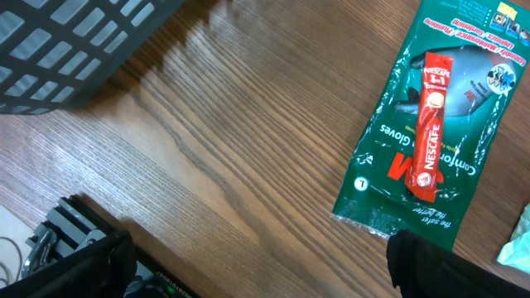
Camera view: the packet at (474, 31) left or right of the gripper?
right
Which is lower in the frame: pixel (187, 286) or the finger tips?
pixel (187, 286)
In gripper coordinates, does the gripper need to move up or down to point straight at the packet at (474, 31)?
up
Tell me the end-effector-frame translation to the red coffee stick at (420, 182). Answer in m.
0.162m to the right, 0.082m down, 0.166m forward
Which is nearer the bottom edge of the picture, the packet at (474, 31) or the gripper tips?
the gripper tips
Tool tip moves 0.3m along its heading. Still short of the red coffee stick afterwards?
no
